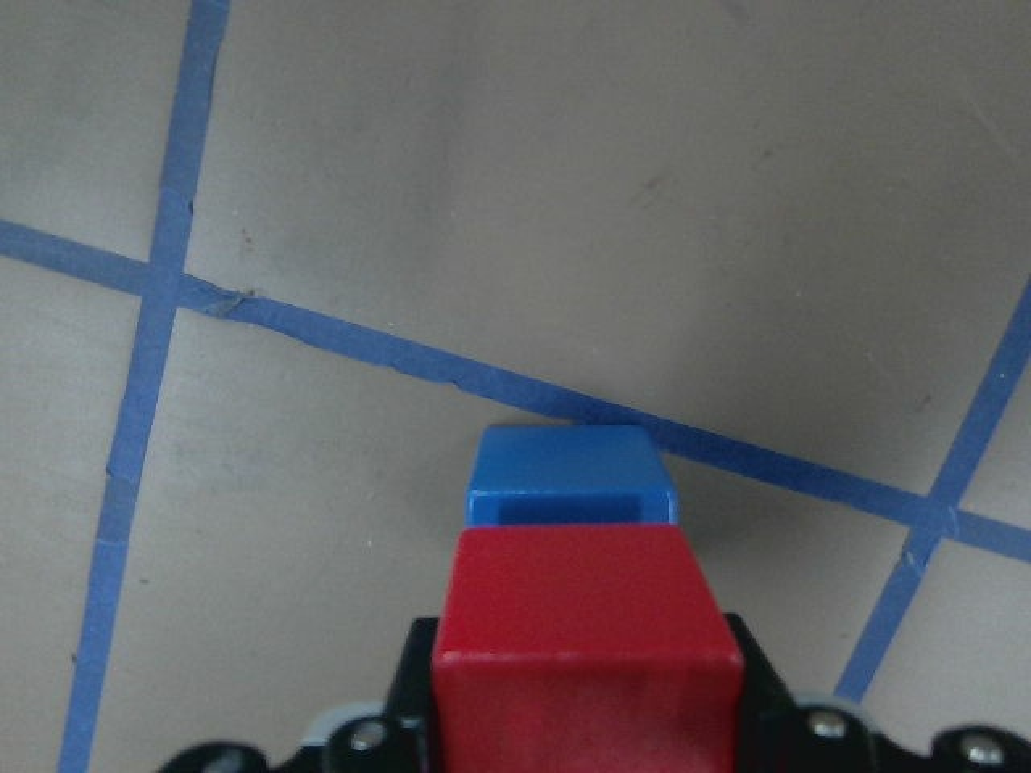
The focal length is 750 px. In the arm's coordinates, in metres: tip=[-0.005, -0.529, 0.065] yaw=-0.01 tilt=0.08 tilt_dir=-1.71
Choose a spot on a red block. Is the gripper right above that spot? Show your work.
Red block: pixel (588, 659)
Going straight down, the gripper lands at: (562, 538)
Error right in the image ≈ 0.000 m
Error up in the image ≈ 0.021 m (measured parallel to the ground, though from here the point appears below the landing spot)
Image right, in the arm's axes = (cos(yaw), sin(yaw)) = (cos(-0.01), sin(-0.01)) = (1.000, -0.010)
Image up, in the arm's axes = (-sin(yaw), cos(yaw)) = (0.010, 1.000)
Move = error right × image right + error up × image up = 0.000 × (1.000, -0.010) + 0.021 × (0.010, 1.000) = (0.000, 0.021) m
Target = tip + move = (-0.005, -0.529) + (0.000, 0.021) = (-0.005, -0.508) m
Length of the move = √(0.000² + 0.021²) = 0.021 m
Lined up (within 0.02 m)? 0.021 ≥ 0.02, so no
